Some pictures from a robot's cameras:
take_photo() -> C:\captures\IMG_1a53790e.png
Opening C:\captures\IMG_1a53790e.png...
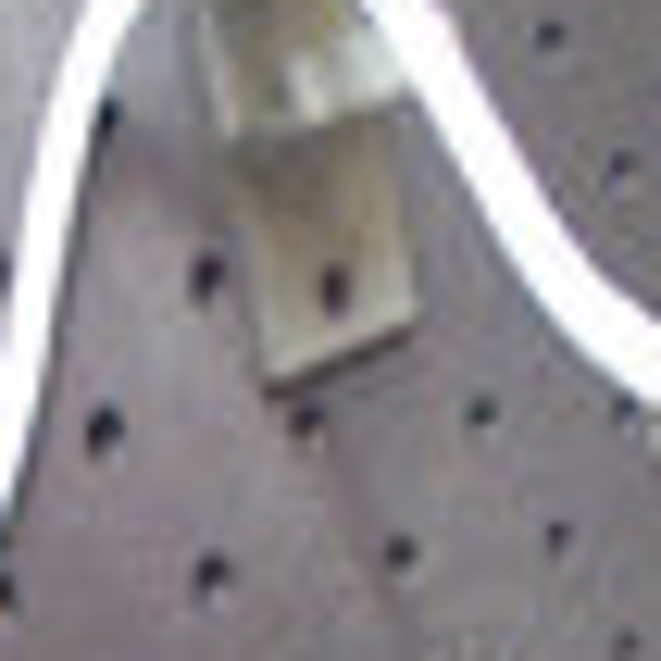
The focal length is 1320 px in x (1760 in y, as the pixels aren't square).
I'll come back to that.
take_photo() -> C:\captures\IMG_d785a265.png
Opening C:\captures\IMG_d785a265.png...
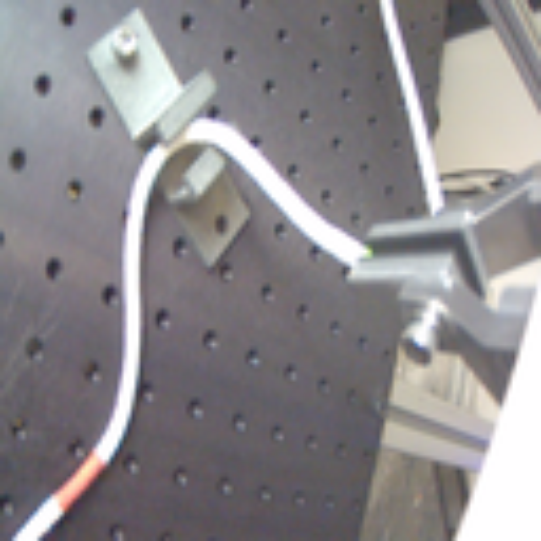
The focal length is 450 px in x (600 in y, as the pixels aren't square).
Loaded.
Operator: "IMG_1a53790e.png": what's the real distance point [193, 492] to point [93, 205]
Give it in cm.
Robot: They're about 3.6 centimeters apart.
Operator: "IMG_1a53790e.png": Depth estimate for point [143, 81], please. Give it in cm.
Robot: It's about 19.7 centimeters away.
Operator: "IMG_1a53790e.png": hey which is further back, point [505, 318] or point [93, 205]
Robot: That's point [505, 318].
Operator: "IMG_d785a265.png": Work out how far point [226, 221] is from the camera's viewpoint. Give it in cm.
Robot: It's 20.3 centimeters away.
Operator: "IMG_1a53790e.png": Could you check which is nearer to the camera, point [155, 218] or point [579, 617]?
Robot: That would be point [155, 218].
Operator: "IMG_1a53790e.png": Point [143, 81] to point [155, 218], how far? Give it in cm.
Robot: About 1.6 centimeters apart.
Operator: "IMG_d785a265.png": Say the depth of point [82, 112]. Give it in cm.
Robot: I'd say 16.4 centimeters.
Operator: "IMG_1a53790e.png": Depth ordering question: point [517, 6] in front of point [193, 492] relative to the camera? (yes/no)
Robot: No
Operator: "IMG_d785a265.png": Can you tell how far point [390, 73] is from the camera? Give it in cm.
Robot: Looks like 27.8 centimeters.
